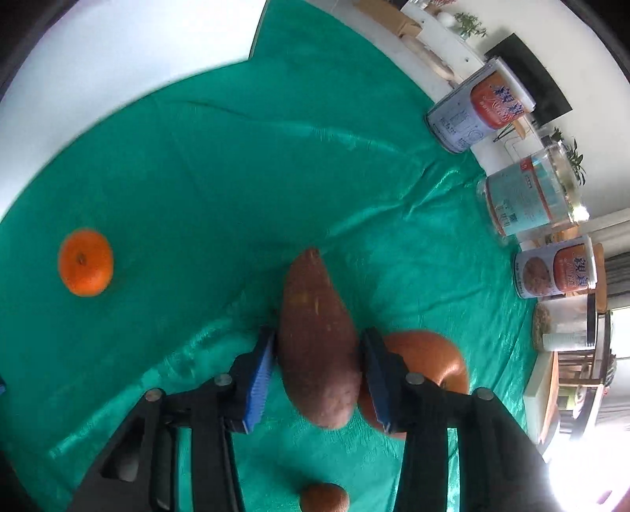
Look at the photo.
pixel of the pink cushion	no pink cushion in this image
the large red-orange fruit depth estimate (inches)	4.3
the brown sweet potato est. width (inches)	1.4
